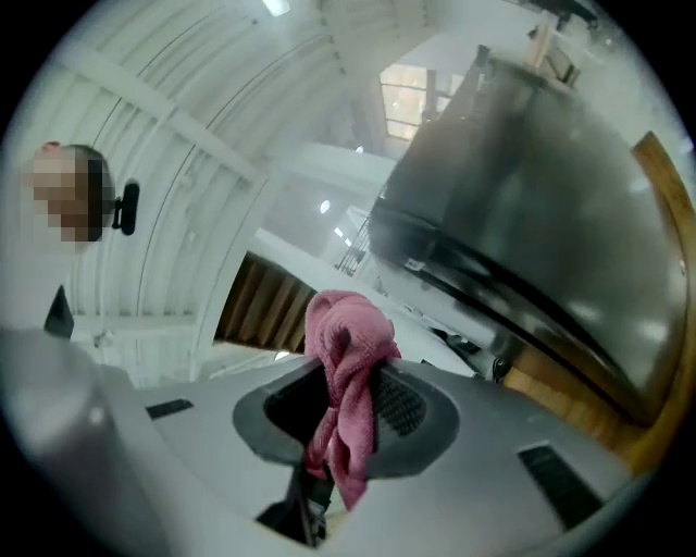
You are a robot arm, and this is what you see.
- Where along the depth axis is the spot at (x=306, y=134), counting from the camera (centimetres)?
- Roughly 138.2 centimetres.
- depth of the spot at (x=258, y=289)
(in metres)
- About 2.026 metres.
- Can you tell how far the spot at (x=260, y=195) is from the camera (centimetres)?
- Close to 140.8 centimetres.
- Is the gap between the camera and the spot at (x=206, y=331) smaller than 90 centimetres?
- No.
